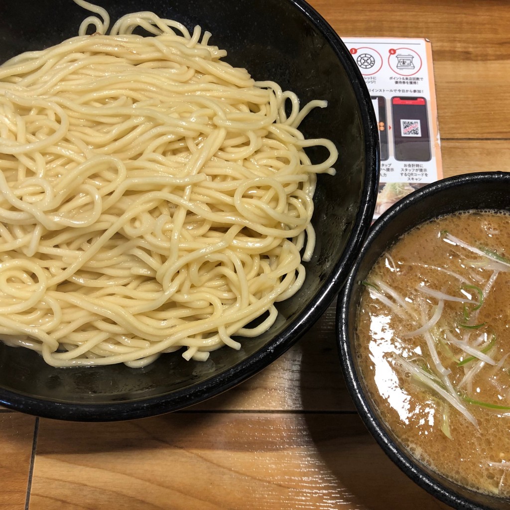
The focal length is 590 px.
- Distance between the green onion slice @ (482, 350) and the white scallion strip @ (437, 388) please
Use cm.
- 2.7 cm
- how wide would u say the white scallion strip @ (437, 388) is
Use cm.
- 0.3 cm
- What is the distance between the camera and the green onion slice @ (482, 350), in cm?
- 26.1 cm
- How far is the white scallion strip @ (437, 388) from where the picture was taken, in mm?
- 256 mm
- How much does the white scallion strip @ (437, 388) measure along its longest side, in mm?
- 46 mm
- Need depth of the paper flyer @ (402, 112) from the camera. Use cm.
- 34.8 cm
